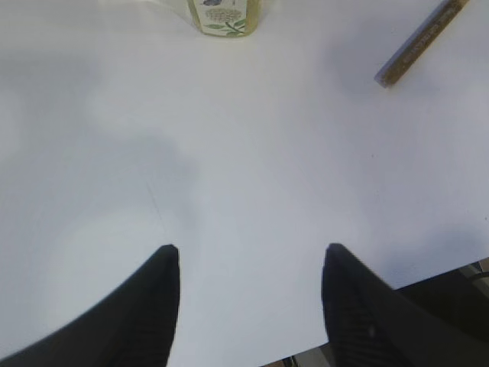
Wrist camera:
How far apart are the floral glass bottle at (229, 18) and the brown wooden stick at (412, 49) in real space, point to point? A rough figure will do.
The distance is about 16 centimeters.

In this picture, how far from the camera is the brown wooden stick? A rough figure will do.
Estimated at 33 centimeters.

